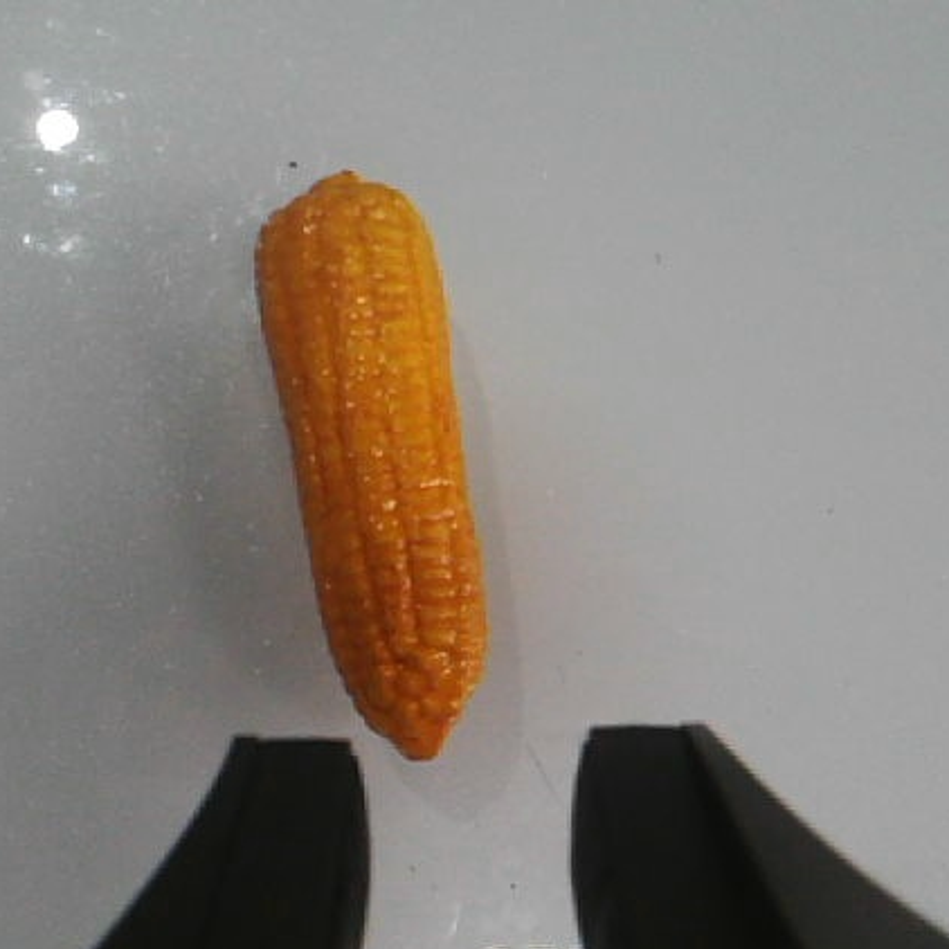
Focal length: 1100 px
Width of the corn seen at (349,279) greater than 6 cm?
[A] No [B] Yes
A
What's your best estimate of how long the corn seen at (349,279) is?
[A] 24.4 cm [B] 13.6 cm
B
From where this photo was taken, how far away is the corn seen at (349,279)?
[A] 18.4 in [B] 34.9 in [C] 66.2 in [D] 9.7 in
D
